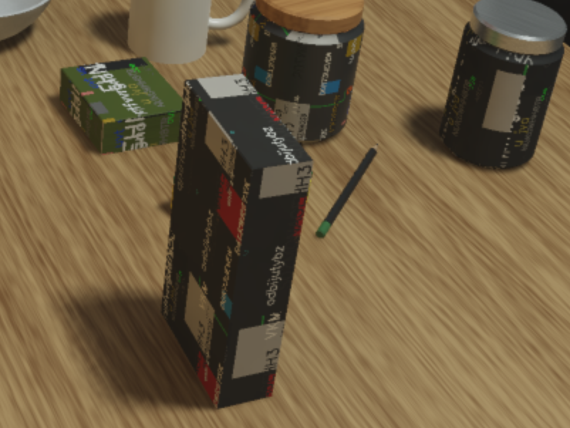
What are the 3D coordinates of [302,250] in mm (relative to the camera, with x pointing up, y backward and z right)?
(-25, -847, 12)

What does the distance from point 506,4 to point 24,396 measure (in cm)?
47.5

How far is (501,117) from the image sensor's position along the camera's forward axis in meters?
0.936

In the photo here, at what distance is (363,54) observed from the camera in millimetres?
1097

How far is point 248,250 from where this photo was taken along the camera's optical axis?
648 millimetres

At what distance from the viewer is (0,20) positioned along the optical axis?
97.2 cm

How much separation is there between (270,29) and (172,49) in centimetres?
14.2

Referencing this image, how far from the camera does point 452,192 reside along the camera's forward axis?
0.933m

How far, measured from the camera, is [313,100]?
93.3 centimetres

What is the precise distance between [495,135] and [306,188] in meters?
0.343

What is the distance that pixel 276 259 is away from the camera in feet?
2.169

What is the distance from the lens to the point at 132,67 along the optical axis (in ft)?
3.157

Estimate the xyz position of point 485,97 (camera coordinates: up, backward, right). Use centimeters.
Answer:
(8.8, -93.1, 15.1)

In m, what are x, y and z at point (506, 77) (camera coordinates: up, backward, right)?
(0.101, -0.916, 0.165)

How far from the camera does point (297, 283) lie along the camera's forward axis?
0.817 m
